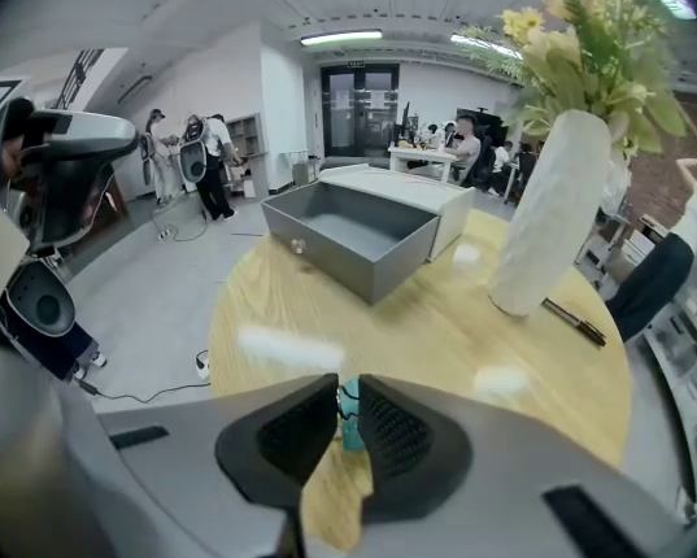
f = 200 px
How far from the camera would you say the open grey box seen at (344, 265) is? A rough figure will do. 19 cm
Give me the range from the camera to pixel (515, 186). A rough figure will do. 272 cm
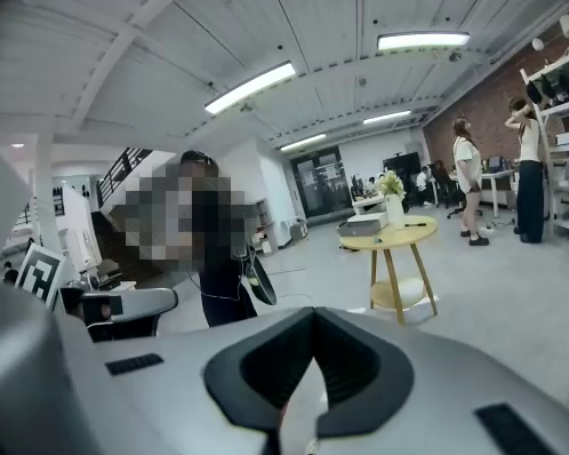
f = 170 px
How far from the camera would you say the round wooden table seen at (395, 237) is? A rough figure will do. 73 cm
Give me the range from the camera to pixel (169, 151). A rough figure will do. 290 cm
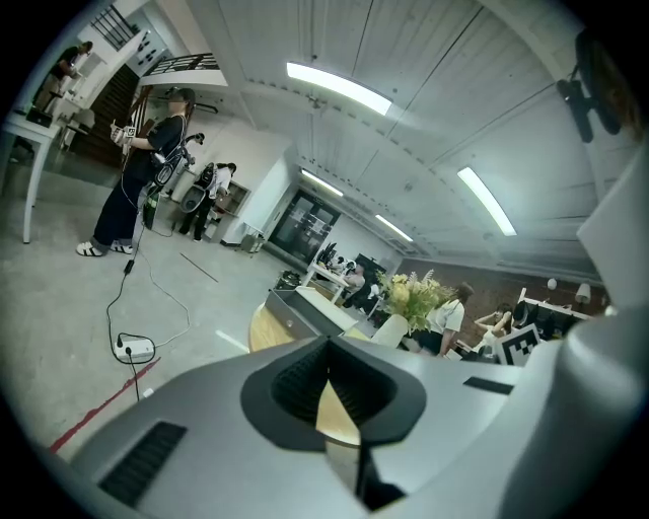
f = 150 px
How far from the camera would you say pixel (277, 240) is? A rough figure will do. 456 cm
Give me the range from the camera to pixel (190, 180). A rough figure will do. 248 cm
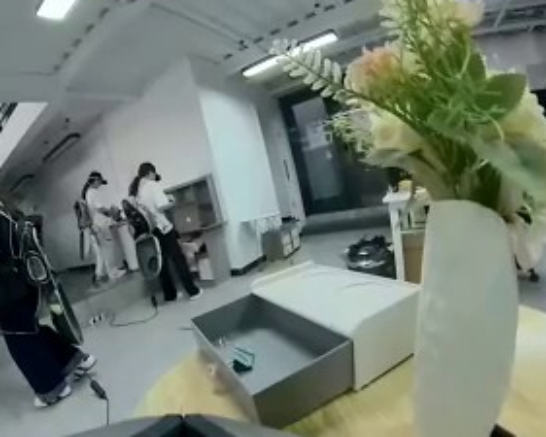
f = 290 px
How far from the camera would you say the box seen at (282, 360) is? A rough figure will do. 37 cm
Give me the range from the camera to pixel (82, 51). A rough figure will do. 234 cm
